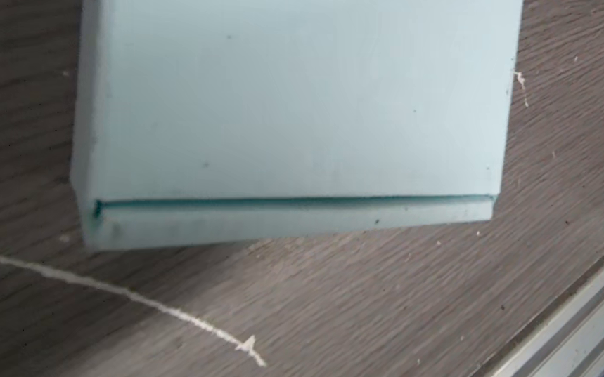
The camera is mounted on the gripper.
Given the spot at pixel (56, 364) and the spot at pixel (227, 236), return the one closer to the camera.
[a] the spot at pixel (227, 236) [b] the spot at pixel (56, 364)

a

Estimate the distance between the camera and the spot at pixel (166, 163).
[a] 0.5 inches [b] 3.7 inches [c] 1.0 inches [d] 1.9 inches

b

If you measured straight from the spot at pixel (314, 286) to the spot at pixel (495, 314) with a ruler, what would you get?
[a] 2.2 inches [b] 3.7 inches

b

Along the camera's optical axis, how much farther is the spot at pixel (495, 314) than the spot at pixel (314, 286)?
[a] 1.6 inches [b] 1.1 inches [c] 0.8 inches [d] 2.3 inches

a

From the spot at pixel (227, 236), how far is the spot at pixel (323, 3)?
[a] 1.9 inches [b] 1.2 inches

a

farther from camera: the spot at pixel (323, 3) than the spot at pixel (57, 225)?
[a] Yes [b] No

b

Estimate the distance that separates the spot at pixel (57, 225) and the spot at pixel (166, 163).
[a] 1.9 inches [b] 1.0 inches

a

